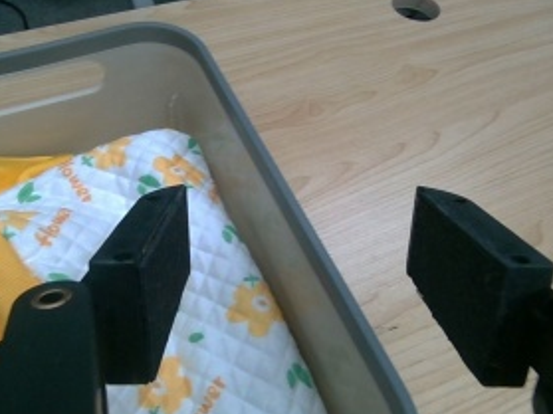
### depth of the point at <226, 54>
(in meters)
0.371m from the camera.

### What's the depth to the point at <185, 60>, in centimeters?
About 25.2cm.

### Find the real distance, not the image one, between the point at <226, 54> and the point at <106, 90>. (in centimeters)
14.1cm

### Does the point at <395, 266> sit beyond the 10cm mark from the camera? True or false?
True

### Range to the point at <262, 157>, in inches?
Approximately 7.8in.

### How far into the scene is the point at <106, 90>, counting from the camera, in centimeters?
The point at <106, 90> sits about 26.0cm away.

